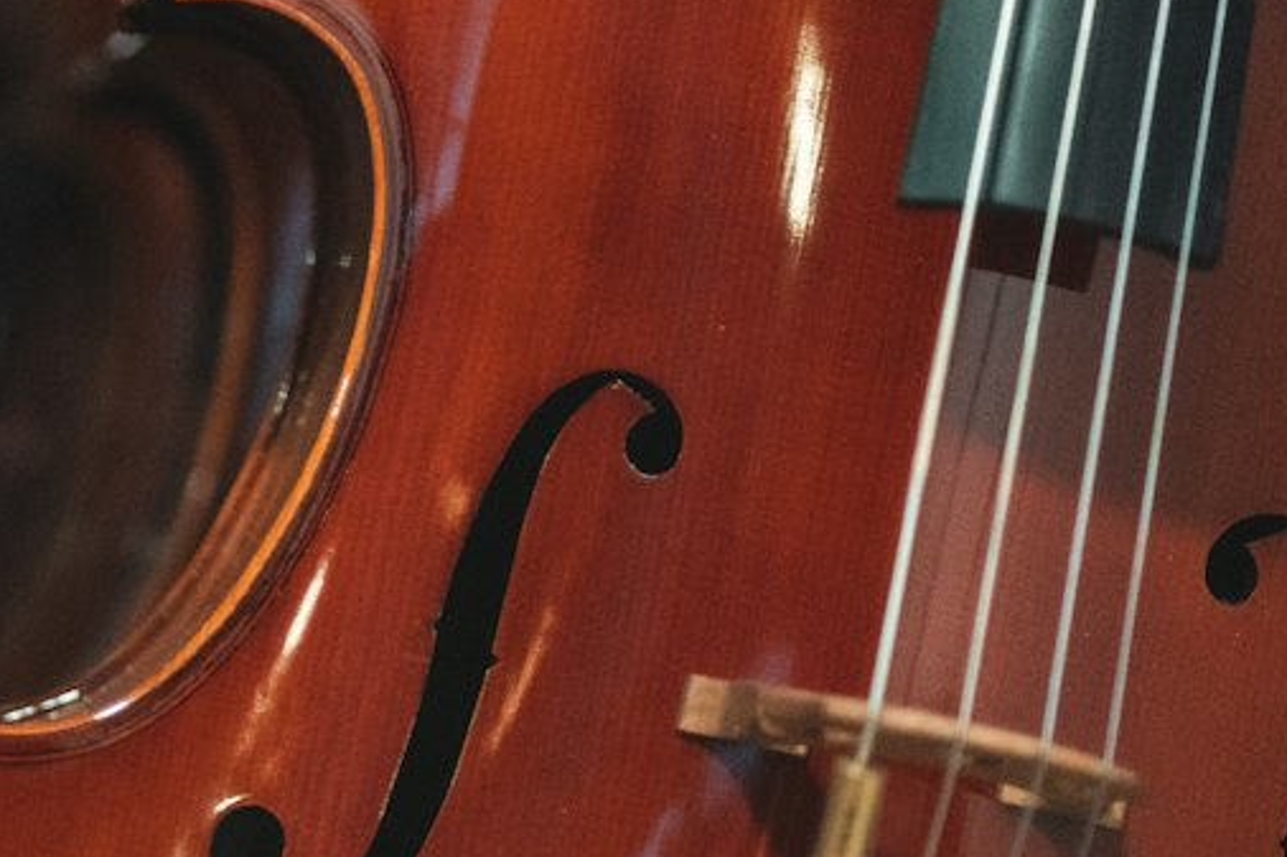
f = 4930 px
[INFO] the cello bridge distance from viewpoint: 95.5 cm
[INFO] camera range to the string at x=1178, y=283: 98.9 cm
